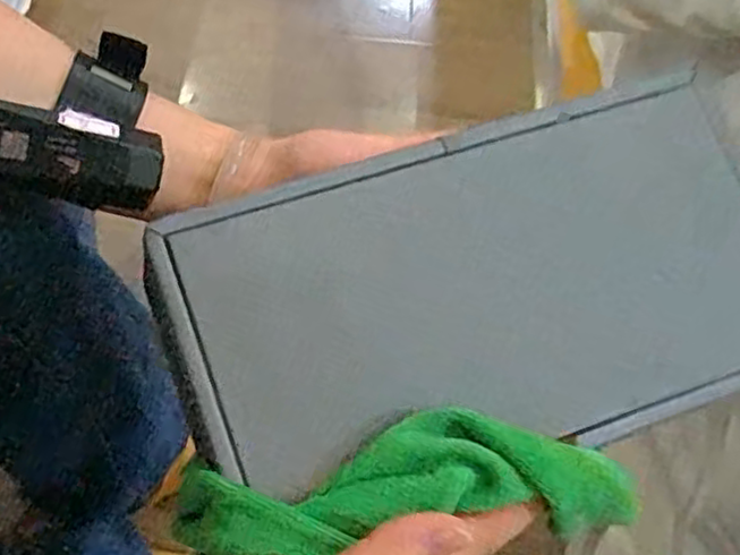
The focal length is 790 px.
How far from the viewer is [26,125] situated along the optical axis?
28.9 centimetres

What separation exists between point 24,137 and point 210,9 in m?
0.77

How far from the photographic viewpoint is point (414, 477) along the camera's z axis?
0.26 metres

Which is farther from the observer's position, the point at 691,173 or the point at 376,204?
the point at 691,173

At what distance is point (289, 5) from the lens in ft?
3.32

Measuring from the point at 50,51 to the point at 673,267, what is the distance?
0.907 ft

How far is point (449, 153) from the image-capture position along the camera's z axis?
1.026ft

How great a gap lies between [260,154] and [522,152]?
4.62 inches

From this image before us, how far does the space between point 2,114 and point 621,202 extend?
24.5cm

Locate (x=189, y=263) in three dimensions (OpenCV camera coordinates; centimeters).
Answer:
(-6.6, -0.5, 28.2)

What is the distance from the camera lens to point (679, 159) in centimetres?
33.9

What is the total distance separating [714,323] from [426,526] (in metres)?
0.15

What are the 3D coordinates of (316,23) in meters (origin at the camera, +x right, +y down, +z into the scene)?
(-0.072, -0.326, 1.012)

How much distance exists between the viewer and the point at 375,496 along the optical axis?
0.26m

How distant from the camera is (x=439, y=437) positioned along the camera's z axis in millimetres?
268

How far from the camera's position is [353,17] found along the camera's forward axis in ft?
3.37

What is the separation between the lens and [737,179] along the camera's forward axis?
1.129ft

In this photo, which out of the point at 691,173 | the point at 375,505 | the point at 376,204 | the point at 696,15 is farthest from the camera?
the point at 696,15

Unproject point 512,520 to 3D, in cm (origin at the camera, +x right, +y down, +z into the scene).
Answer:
(4.4, 7.8, 26.5)

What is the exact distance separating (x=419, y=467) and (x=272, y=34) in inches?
33.06

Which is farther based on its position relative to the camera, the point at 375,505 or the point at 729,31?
the point at 729,31

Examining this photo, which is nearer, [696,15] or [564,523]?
[564,523]

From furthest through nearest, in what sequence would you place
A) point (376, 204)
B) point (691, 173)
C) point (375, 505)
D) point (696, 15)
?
1. point (696, 15)
2. point (691, 173)
3. point (376, 204)
4. point (375, 505)
